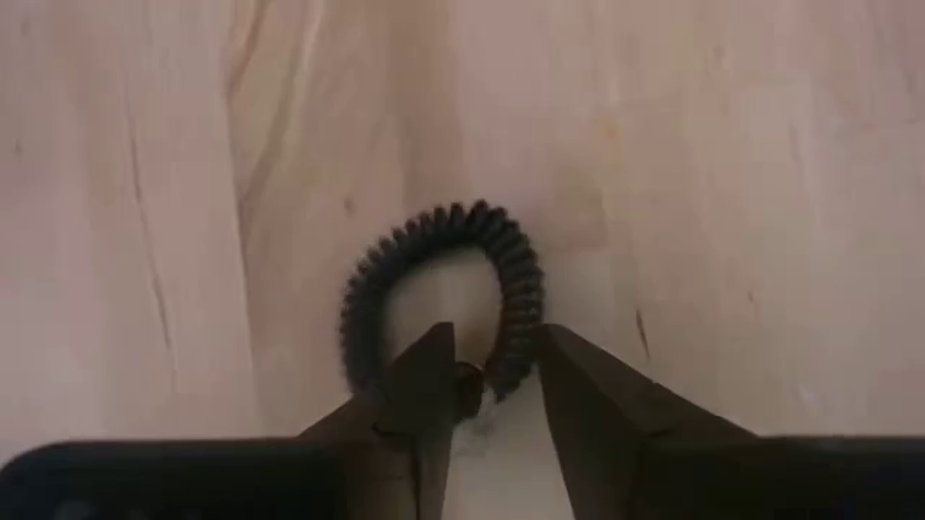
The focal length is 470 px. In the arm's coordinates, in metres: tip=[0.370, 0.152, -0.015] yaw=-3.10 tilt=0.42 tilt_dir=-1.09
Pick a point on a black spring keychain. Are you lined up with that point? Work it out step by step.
Black spring keychain: at (444, 230)
Spot straight below the gripper: (503, 342)
Offset right in the image: about -0.012 m
Offset up in the image: about 0.026 m
Image right, in the arm's axes = (cos(yaw), sin(yaw)) = (cos(-3.10), sin(-3.10)) = (-0.999, -0.042)
Image up, in the arm's axes = (-sin(yaw), cos(yaw)) = (0.042, -0.999)
Move = offset right * image right + offset up * image up = -0.012 * (-0.999, -0.042) + 0.026 * (0.042, -0.999) = (0.013, -0.025) m
New position = tip + move = (0.370, 0.152) + (0.013, -0.025) = (0.383, 0.127) m
Distance to move = sqrt(0.013^2 + (-0.025)^2) = 0.028 m
Lined up (within 0.02 m)? 0.028 >= 0.02, so no
